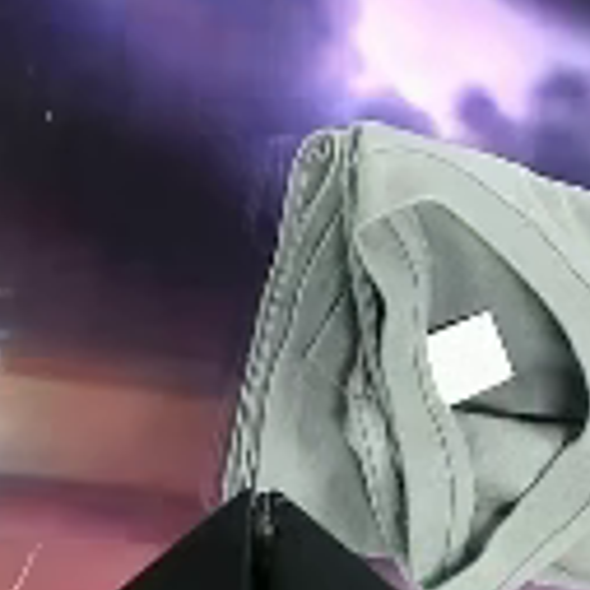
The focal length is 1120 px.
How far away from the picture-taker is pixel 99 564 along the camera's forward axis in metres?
0.45

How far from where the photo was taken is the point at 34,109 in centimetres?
42.5

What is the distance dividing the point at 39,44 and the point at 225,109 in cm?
7.7

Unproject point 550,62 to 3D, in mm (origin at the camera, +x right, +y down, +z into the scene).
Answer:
(111, -101, 496)

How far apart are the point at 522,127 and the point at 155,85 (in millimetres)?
163

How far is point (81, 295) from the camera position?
17.27 inches

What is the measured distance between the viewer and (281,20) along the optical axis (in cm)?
45.5

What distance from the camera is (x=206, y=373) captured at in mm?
460

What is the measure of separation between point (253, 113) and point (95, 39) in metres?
0.07

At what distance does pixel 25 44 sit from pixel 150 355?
0.428 ft

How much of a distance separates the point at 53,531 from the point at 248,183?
0.16 meters

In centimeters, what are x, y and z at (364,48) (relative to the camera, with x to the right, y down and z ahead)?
(2.9, -10.2, 46.7)

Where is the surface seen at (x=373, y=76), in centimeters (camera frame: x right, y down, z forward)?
(3.3, -9.1, 47.0)

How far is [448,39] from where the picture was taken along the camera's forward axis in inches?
18.86

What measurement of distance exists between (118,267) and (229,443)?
0.290ft

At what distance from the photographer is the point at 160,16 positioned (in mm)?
438

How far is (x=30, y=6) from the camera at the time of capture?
0.42m

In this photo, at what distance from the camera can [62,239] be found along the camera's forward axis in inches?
17.07
